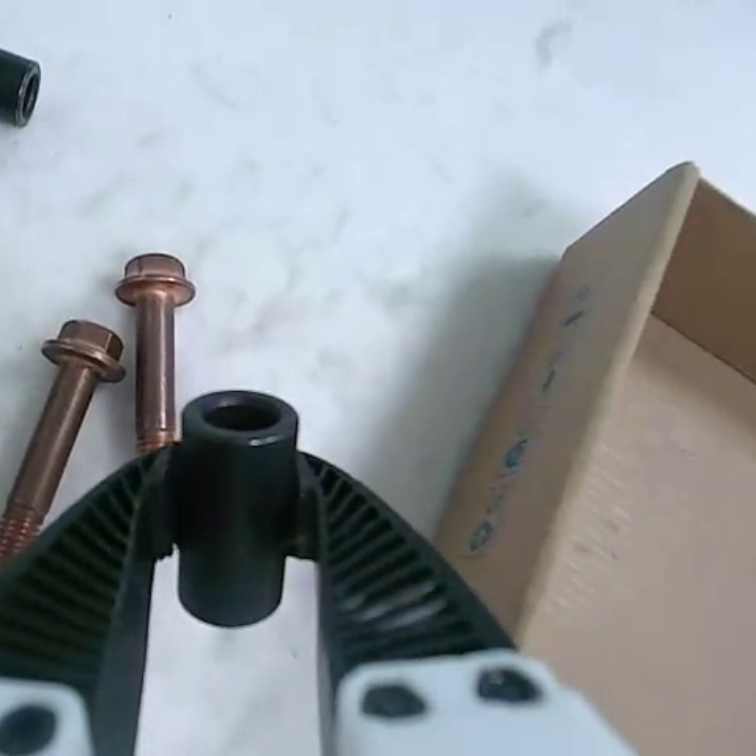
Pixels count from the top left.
How wide should I open the fingers to get around the black sleeve near (235,512)?
=> roughly 0.023 meters
Distance of the cardboard box near (640,471) from the lens?
=> roughly 0.221 meters
